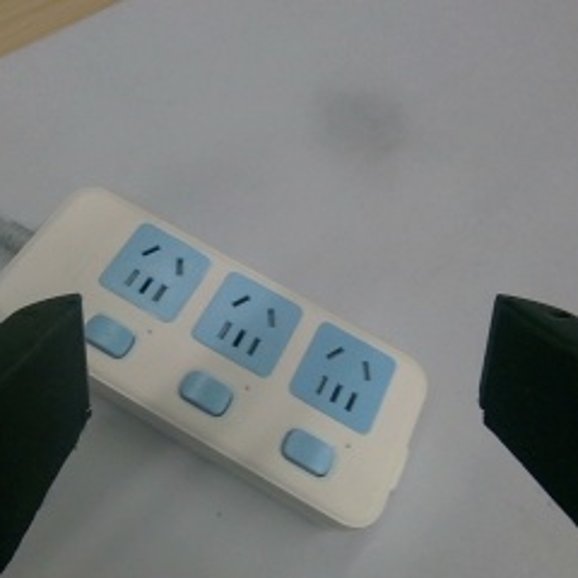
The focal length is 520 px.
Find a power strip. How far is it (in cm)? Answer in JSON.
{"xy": [232, 364], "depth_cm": 19.5}
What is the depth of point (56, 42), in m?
0.290
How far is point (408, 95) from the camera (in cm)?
31.3
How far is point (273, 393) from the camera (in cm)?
19.3
